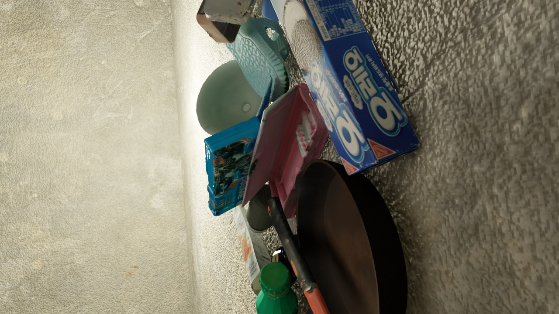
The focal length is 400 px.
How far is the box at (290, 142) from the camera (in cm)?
61.9
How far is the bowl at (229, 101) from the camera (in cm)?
79.3
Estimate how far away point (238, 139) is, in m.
0.657
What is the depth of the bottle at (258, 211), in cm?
76.6
